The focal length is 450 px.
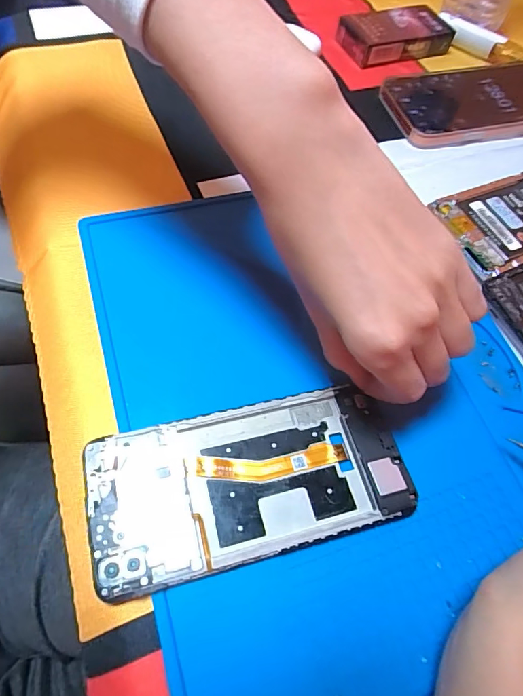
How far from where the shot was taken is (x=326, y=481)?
221mm

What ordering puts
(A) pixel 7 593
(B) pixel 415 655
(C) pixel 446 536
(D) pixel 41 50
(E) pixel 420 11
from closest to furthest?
(B) pixel 415 655 < (C) pixel 446 536 < (A) pixel 7 593 < (D) pixel 41 50 < (E) pixel 420 11

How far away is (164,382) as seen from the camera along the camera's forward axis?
0.792 feet

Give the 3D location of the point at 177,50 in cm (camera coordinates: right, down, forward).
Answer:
(-3.0, -10.6, 16.0)

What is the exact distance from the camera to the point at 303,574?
0.666ft

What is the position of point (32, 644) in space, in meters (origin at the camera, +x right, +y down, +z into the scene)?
(-0.165, 0.214, 0.324)

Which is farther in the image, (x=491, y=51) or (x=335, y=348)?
(x=491, y=51)

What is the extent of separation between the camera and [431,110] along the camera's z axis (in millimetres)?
370

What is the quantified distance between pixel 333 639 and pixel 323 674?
13 mm

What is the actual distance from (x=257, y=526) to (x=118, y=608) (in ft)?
0.221

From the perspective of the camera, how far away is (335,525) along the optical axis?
8.18 inches

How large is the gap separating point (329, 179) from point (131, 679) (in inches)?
8.41

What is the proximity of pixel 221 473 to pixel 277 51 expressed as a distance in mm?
177

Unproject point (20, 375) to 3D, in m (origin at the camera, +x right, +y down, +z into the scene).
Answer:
(-0.251, 0.029, 0.468)

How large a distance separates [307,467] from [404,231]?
0.391 feet

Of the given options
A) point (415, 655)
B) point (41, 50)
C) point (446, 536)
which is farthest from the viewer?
point (41, 50)

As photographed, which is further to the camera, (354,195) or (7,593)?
(7,593)

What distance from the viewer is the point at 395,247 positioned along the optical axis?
0.173 meters

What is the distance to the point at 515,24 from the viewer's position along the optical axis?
0.482 meters

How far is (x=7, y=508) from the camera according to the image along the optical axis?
1.106 feet

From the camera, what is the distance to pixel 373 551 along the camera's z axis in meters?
0.210

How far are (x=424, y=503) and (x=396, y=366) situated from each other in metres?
0.086

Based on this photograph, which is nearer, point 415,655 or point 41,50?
point 415,655
